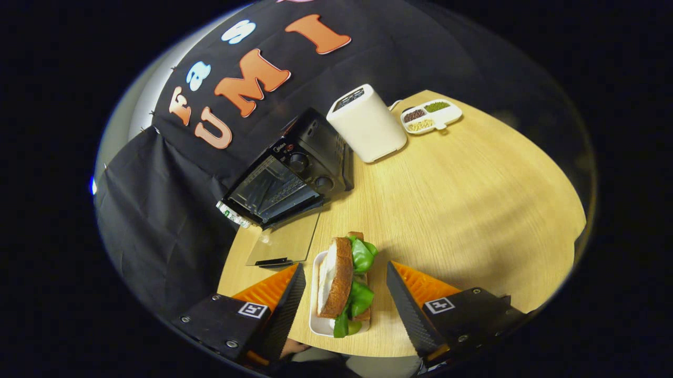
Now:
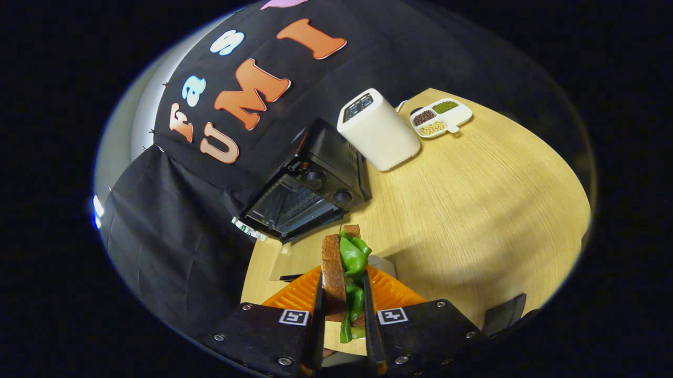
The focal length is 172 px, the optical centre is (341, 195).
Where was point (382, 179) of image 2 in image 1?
[366, 170]
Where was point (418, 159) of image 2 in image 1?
[403, 153]
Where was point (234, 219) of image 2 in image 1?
[219, 204]
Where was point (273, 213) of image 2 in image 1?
[256, 198]
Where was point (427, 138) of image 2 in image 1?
[414, 134]
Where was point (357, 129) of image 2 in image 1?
[346, 119]
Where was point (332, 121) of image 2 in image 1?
[323, 111]
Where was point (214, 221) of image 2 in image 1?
[199, 205]
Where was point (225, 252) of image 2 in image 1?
[207, 238]
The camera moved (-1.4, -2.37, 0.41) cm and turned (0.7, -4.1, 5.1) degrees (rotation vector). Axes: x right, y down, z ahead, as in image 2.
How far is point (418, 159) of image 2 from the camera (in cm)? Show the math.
In image 1: (403, 153)
Lens distortion: too large to triangulate
Estimated depth ≈ 32.8 cm
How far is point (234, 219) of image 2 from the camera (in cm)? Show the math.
In image 1: (219, 204)
Lens distortion: too large to triangulate
Estimated depth ≈ 63.5 cm
